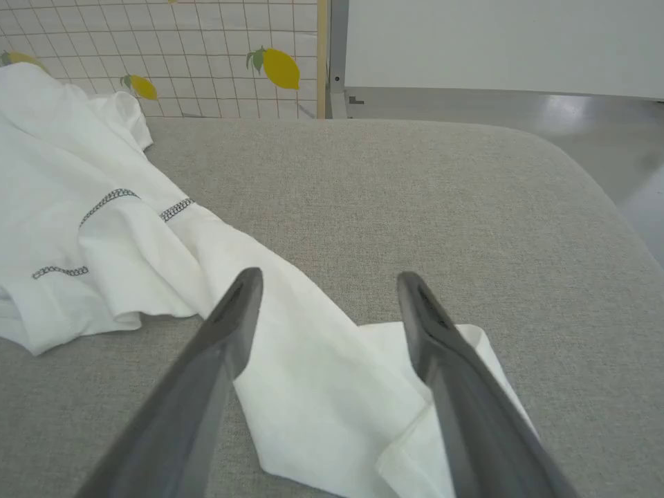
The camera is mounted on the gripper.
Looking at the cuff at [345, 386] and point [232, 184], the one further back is point [232, 184].
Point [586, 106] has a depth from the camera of 111.1 cm.
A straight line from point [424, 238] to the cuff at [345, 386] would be 12.7 cm long.
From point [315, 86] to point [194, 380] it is 82.7 cm.
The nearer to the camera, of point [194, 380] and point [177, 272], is point [194, 380].
